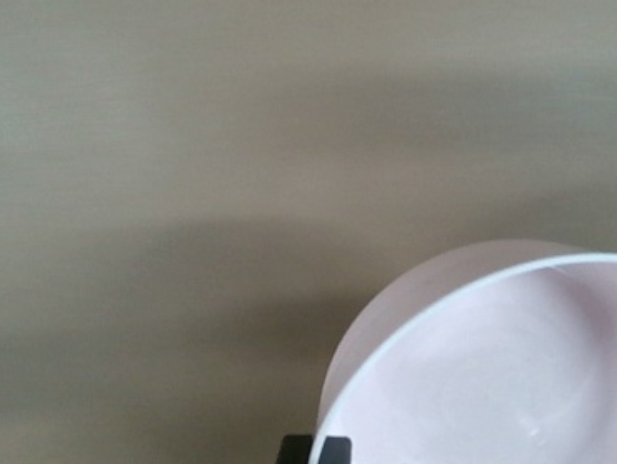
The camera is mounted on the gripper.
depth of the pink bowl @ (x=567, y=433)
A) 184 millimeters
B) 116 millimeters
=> A
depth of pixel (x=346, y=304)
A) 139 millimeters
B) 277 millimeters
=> B
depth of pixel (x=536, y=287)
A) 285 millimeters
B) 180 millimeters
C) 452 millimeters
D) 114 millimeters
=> B
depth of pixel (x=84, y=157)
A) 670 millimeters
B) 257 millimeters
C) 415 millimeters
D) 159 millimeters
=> B
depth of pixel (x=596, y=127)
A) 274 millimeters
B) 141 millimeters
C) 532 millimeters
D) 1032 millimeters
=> A
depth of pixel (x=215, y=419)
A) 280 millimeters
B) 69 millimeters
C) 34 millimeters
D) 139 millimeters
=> A
